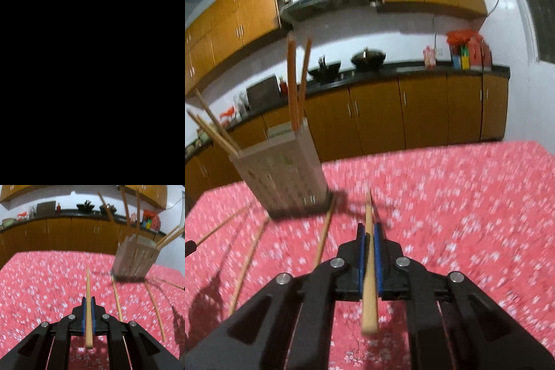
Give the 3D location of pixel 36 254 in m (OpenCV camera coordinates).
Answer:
(-0.254, -0.106, 0.330)

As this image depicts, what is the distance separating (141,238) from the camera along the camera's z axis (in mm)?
234

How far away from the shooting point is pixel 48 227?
1028 millimetres

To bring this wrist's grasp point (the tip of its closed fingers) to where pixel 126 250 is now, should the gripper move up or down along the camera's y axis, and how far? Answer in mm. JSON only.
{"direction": "up", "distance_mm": 101}

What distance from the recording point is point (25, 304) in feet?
0.54

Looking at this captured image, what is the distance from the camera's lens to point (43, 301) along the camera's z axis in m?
0.18

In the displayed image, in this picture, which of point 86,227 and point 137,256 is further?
point 86,227

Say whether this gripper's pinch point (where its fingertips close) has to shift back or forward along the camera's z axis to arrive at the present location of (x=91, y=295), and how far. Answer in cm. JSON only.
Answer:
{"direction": "forward", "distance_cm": 9.3}

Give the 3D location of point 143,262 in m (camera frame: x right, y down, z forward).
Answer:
(0.157, -0.046, 0.231)

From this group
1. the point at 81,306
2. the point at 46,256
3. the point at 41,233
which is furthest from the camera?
the point at 41,233

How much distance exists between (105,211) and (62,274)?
1474 millimetres

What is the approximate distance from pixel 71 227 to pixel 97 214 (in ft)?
1.56

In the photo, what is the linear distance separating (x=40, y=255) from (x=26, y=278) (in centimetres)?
14.9

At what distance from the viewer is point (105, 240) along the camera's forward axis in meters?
1.31

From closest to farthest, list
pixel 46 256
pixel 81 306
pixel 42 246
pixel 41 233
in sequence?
pixel 81 306, pixel 46 256, pixel 41 233, pixel 42 246

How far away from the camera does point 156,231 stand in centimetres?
139.7

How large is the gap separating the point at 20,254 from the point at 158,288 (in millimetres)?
648

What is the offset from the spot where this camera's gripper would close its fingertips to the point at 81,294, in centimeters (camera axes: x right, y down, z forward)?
(-2.2, 0.9, 8.8)

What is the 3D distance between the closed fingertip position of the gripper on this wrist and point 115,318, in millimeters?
63

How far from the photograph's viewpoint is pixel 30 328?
128mm

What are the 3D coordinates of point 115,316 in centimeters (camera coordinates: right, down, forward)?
(5.4, 8.9, 18.6)

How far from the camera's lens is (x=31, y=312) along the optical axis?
6.13 inches

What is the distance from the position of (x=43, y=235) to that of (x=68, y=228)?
415mm

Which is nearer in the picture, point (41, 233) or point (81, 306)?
point (81, 306)

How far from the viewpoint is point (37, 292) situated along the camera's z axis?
19.9cm

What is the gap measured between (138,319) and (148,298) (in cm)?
9.3

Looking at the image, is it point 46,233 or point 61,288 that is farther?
point 46,233
